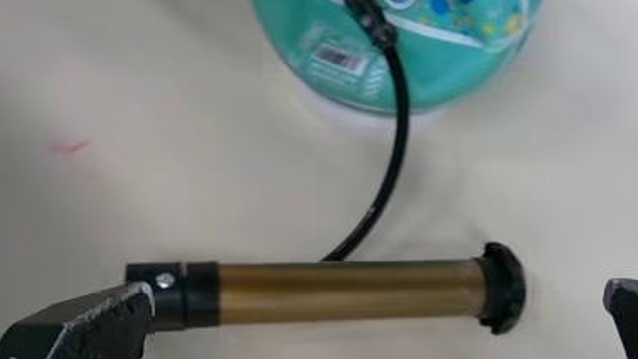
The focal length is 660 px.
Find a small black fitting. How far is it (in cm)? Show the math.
Location: (505, 278)
Opposite edges: (500, 244), (505, 332)
Apparent size = sqrt((505 - 500)^2 + (332 - 244)^2) = 88 px
Real size: about 4.5 cm
Distance from the camera = focal length * real size / apparent size = 660 * 4.5 / 88 = 33.8 cm
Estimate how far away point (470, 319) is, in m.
0.345
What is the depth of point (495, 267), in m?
0.333
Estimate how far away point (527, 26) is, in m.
0.339
